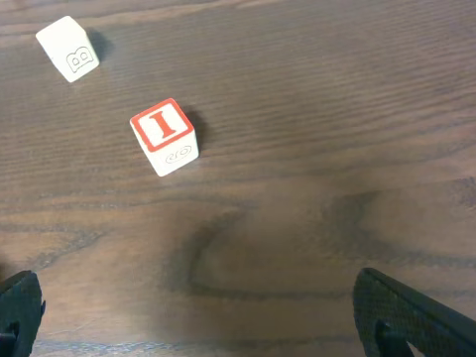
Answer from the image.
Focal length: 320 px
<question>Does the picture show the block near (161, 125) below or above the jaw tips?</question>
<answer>Above</answer>
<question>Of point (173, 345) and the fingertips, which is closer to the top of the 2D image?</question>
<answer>The fingertips</answer>
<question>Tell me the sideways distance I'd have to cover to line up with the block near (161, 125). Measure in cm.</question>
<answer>Left by 1.9 cm</answer>
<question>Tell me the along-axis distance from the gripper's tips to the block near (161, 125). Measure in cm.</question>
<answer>About 11.3 cm</answer>
